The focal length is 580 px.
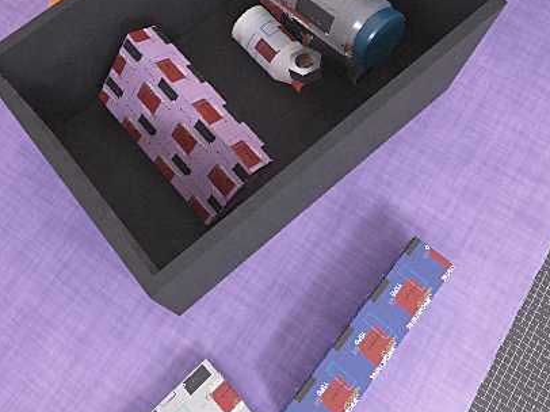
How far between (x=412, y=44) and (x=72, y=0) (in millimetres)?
356

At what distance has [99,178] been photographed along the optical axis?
0.621 meters

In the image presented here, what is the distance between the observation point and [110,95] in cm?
59.0

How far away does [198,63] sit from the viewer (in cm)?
65.9

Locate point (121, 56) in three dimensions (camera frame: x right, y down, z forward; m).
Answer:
(-0.152, -0.148, 0.555)

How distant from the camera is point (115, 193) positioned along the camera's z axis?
2.026 ft

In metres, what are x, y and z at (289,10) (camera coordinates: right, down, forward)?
(0.015, -0.195, 0.569)

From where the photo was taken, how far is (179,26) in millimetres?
644

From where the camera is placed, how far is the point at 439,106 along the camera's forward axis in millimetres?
656

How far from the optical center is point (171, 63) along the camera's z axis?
547mm

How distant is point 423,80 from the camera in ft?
1.672

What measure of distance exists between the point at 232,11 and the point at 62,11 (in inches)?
9.58

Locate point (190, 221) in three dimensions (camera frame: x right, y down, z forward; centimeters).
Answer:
(-8.9, 1.6, 61.2)

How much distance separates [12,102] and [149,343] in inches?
10.58

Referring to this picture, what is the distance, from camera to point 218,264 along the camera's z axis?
51.7cm
